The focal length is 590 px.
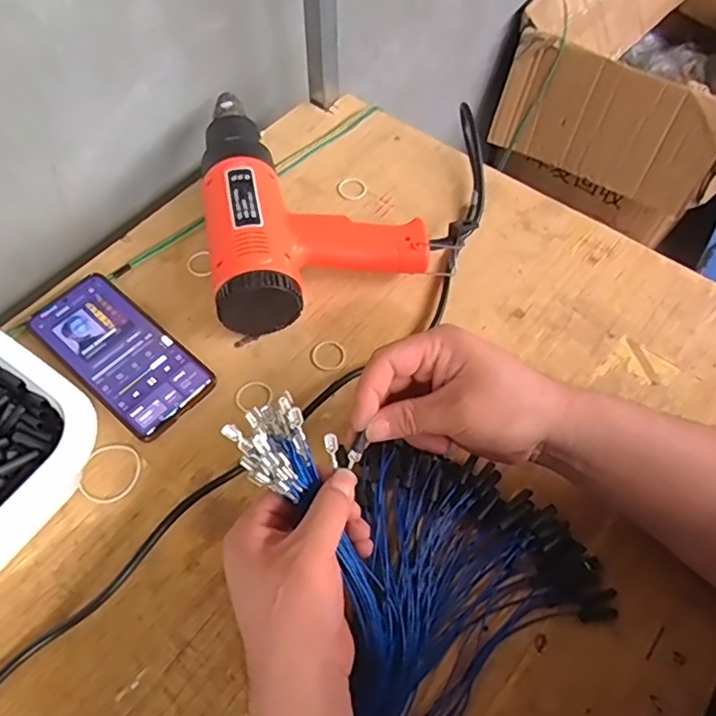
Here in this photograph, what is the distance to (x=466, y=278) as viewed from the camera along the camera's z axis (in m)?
0.547

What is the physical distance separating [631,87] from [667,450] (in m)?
1.006

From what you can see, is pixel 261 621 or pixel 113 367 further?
pixel 113 367

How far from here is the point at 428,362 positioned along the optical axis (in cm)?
37.9

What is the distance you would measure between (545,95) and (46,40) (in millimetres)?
1017

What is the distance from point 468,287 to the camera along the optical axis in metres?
0.545

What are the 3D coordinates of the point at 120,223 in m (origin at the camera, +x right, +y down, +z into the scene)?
(-0.259, -0.147, 0.654)

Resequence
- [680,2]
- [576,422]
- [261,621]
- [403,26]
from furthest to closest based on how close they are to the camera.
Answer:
[680,2] > [403,26] > [576,422] > [261,621]

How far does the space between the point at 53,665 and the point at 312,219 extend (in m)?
0.390

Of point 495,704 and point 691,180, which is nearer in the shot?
point 495,704

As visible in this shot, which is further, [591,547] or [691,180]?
[691,180]

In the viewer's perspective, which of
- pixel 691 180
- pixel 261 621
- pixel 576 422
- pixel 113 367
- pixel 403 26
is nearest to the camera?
pixel 261 621

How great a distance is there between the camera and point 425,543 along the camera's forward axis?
16.54 inches

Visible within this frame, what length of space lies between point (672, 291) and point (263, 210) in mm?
378

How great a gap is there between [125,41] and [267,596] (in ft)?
1.681

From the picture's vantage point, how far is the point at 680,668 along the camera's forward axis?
0.388 meters

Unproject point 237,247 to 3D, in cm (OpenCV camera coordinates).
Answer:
(-9.6, -8.8, 47.9)

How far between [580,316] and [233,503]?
34.1cm

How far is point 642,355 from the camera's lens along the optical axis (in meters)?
0.513

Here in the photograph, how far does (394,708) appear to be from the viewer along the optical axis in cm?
36.9

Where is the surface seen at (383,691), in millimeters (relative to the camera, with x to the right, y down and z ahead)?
(16, 207, 365)

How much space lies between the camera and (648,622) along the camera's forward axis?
0.399 m

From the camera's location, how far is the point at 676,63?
4.759 feet
